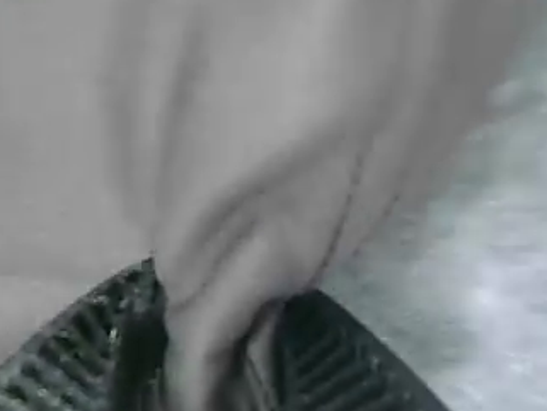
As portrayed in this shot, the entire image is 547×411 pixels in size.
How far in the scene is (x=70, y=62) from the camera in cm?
12.3

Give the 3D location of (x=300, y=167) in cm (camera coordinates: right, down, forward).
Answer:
(0.4, -0.6, 11.3)

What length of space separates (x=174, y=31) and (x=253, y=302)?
1.70 inches

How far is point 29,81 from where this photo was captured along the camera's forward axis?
0.412 ft

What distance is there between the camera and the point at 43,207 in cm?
13.4

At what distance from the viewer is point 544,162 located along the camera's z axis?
0.405 ft

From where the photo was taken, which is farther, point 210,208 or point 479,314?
point 479,314

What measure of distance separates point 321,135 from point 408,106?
14 mm

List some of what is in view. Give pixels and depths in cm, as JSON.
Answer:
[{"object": "cloth", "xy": [143, 40], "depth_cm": 11.8}]

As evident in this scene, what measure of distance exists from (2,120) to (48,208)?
0.055 ft

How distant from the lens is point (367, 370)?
10.5 centimetres

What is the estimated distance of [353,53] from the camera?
0.351 ft

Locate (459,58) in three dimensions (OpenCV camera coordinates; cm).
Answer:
(2.7, -2.1, 11.1)

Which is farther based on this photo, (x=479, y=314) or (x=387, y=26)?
(x=479, y=314)

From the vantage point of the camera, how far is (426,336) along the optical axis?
140 millimetres

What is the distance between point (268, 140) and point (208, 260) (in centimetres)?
2.2

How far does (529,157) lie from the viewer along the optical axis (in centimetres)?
12.3
